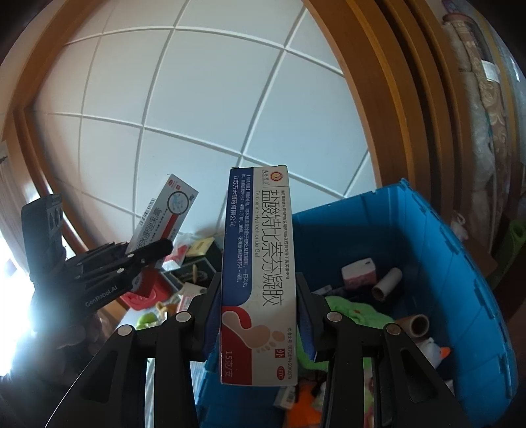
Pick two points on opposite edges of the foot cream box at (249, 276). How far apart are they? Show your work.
True size ≈ 3.9 cm
Endpoints: (221, 276), (295, 276)
Size in the image = 295 − 221 = 74 px
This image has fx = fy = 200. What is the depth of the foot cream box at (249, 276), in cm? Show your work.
Depth = focal length × true size ÷ size in the image = 200 × 3.9 ÷ 74 = 10.5 cm
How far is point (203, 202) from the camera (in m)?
0.813
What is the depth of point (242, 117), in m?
0.624
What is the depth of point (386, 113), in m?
0.466
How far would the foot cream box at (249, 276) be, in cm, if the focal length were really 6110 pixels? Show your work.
Depth = focal length × true size ÷ size in the image = 6110 × 3.9 ÷ 74 = 322.0 cm
